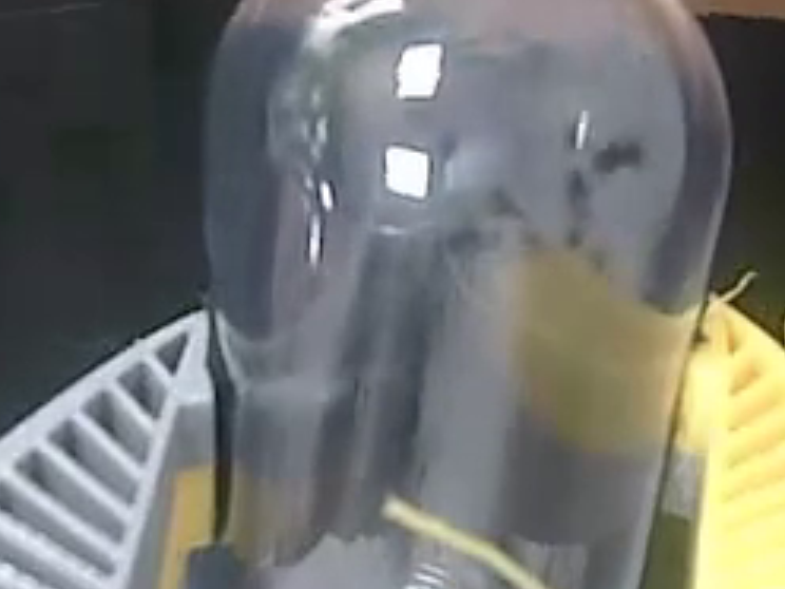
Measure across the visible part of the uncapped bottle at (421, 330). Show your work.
Real span ≈ 4.0 cm
Opposite edges: (209, 312), (691, 354)
Span in the image = √((691 - 209)² + (354 - 312)²) = 484 px
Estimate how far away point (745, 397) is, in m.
0.117
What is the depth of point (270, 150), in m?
0.111
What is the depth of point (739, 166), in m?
0.195
